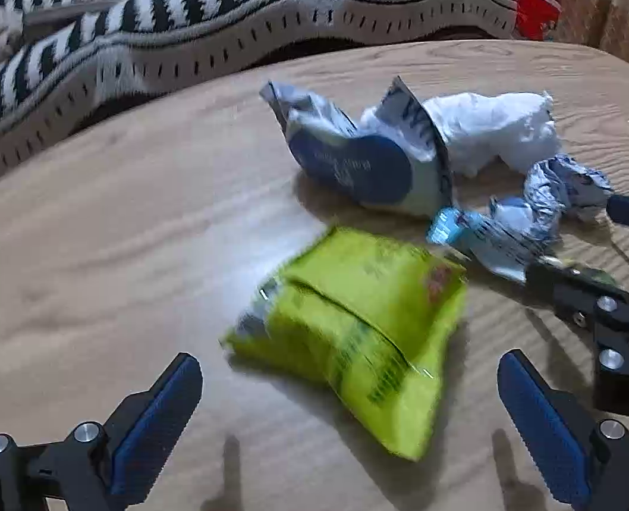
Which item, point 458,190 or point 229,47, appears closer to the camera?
point 458,190

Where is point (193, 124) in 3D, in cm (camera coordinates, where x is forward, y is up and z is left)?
(26.7, 10.3, 9.8)

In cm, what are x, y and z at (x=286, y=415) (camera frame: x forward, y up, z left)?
(13.4, -6.3, 1.2)

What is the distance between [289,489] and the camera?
0.379 feet

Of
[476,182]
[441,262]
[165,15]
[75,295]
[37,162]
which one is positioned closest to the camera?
[441,262]

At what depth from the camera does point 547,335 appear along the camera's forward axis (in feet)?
0.465

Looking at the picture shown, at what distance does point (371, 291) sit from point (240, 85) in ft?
0.862

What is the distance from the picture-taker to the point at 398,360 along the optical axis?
10.5 cm

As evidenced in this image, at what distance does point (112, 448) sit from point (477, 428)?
0.415ft

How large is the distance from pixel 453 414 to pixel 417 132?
0.127m

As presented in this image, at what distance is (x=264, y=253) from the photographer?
0.601ft

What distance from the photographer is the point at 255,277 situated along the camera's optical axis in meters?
0.175

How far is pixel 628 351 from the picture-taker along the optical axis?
0.079 m

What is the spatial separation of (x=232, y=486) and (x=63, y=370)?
0.106 metres

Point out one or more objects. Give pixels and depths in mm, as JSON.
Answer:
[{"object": "green packet", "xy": [357, 331], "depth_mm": 107}, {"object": "wooden table", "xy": [47, 283], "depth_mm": 182}]

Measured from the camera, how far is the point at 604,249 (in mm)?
166

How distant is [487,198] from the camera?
19.6cm

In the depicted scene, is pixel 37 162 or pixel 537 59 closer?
pixel 37 162
